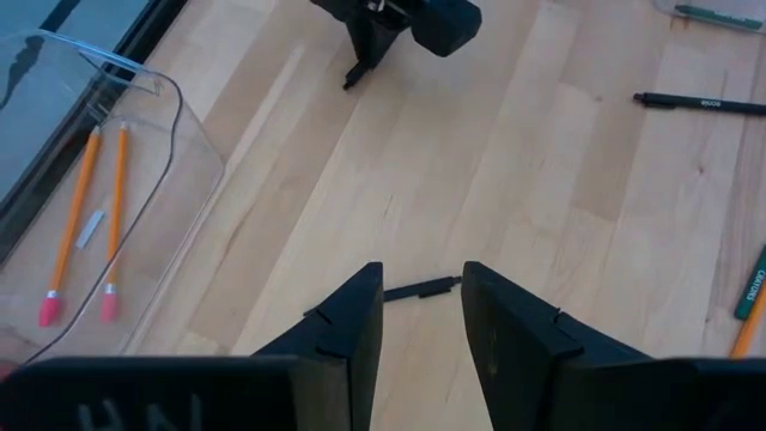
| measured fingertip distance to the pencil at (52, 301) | 395 millimeters |
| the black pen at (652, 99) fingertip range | 417 millimeters |
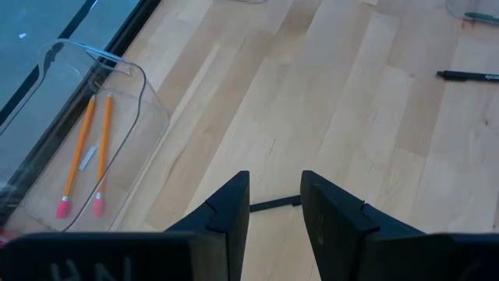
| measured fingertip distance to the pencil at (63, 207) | 390 millimeters |
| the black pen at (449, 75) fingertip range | 424 millimeters |
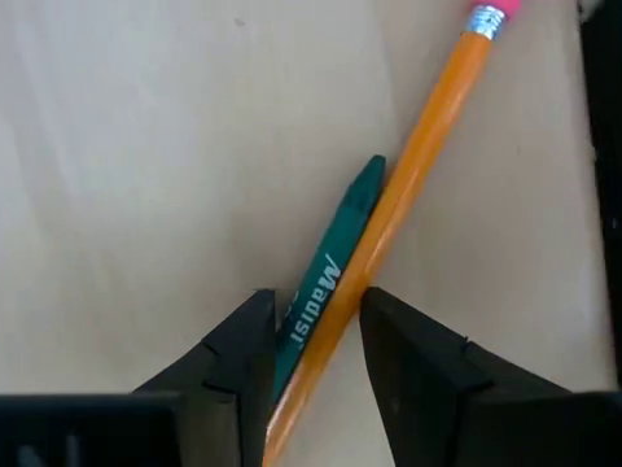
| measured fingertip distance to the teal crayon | 23 millimeters |
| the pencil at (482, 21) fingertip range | 80 millimeters |
